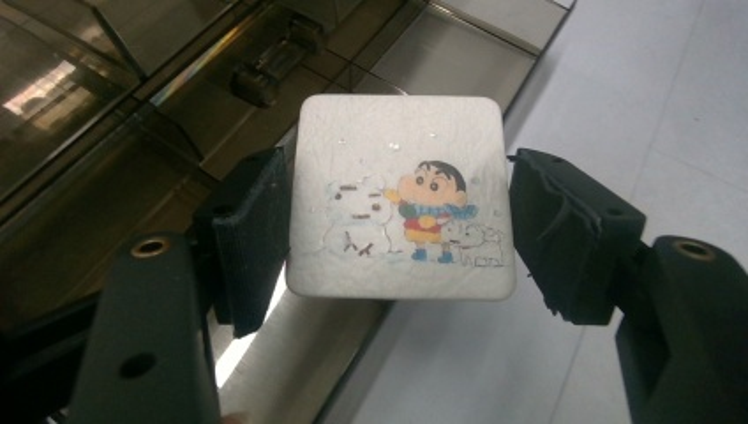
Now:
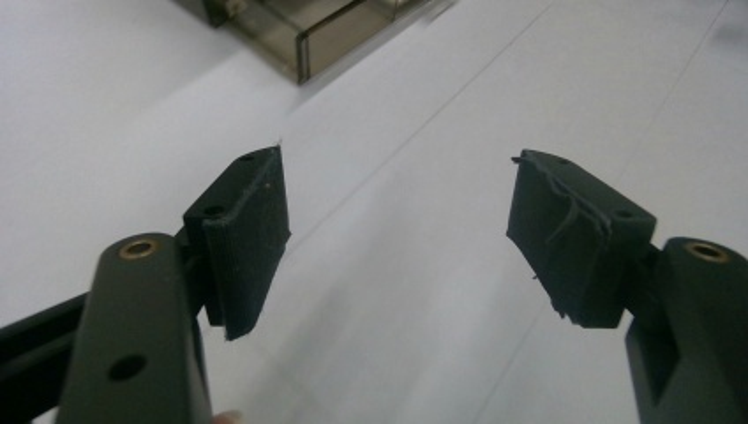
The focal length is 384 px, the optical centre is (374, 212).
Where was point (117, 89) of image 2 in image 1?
out of view
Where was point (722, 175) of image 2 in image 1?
out of view
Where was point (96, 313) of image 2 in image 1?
on the gripper
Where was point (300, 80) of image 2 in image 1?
out of view
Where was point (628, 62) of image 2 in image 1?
out of view
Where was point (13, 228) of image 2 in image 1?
out of view
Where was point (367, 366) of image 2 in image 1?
out of view
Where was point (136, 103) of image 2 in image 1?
out of view
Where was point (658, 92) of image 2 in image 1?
out of view
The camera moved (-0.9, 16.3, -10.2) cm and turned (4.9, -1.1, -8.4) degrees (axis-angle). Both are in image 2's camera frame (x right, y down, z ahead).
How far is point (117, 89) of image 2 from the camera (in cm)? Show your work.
Same point in image 1: out of view, so can't triangulate
Depth by eye ≈ 19.4 cm
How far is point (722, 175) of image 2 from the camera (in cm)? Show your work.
Same point in image 1: out of view, so can't triangulate
Depth by eye ≈ 19.6 cm
